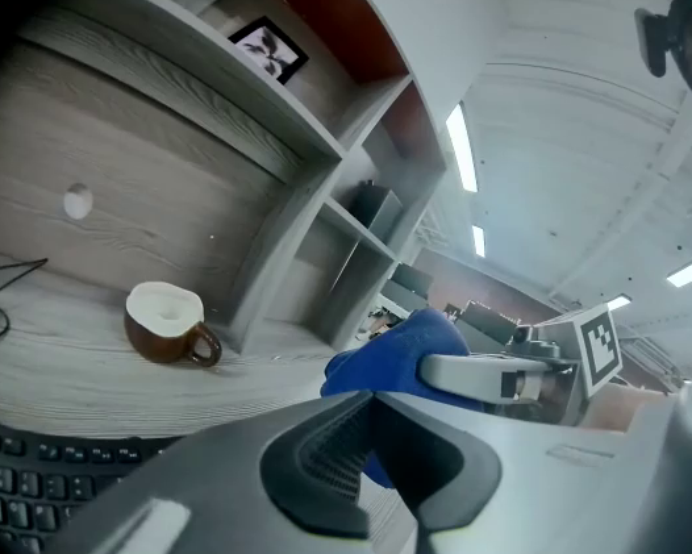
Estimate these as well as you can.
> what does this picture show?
a tilted wide-angle view of a desk with shelves, a brown mug and a black keyboard, with a gripper's dark fingers in the foreground.
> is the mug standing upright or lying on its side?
standing upright
> Work out how far the point at column 391, row 358 is from the camera's viewpoint.
around 143 millimetres
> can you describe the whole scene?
a gripper with dark fingers is over a pale wood-grain desk that has a brown mug with a white inside and part of a black keyboard on it. shelves rise behind the desk, holding a black-framed picture and a dark box-like object. off to the right there's something bright blue beside another device with a black and white square marker, under a white ceiling with long lights.
